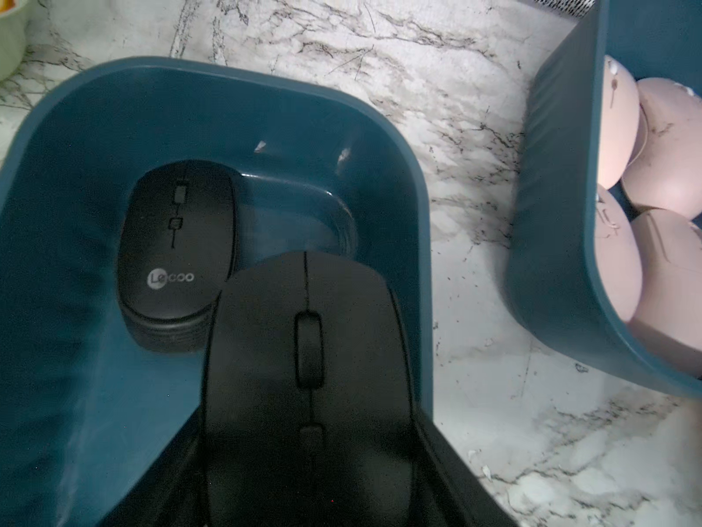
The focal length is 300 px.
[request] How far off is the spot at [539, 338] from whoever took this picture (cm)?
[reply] 19.7 cm
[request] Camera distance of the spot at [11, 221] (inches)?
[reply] 3.4 in
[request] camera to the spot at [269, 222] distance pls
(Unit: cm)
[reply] 16.7 cm
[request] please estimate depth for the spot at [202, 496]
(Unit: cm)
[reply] 6.8 cm
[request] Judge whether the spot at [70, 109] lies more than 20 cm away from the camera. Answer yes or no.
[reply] no
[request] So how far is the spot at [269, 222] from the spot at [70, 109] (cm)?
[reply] 9.6 cm
